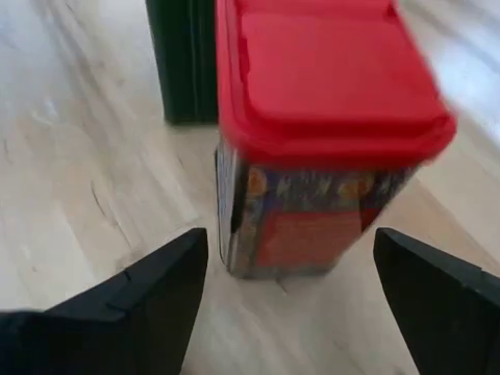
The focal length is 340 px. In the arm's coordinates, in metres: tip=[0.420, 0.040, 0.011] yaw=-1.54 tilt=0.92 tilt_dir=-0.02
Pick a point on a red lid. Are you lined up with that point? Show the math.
Red lid: at (331, 104)
Spot straight below the gripper: (296, 242)
Gap right in the picture ≈ -0.002 m
Gap up in the picture ≈ 0.003 m
Picture right, in the arm's axes = (cos(yaw), sin(yaw)) = (cos(-1.54), sin(-1.54)) = (0.031, -1.000)
Picture up, in the arm's axes = (-sin(yaw), cos(yaw)) = (1.000, 0.031)
Move = gap right * picture right + gap up * picture up = -0.002 * (0.031, -1.000) + 0.003 * (1.000, 0.031) = (0.003, 0.002) m
Goal = tip + move = (0.420, 0.040) + (0.003, 0.002) = (0.423, 0.042) m
Distance to move = sqrt(0.003^2 + 0.002^2) = 0.004 m
Lined up (within 0.02 m)? 0.004 < 0.02, so yes
